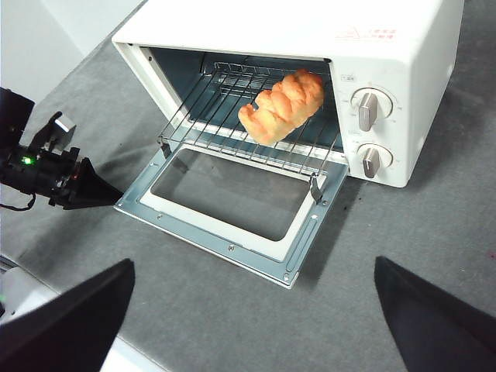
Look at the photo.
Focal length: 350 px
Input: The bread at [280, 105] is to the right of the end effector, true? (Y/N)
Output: Y
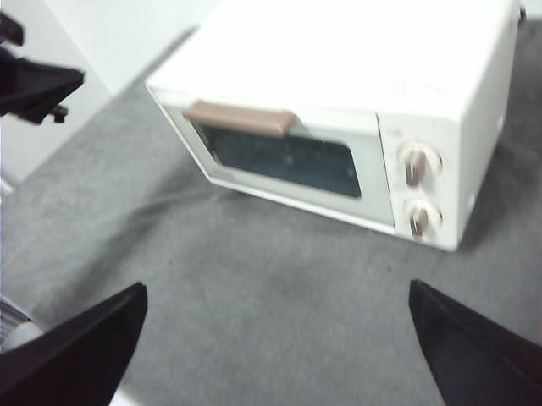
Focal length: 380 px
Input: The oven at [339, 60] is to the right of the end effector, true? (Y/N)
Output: Y
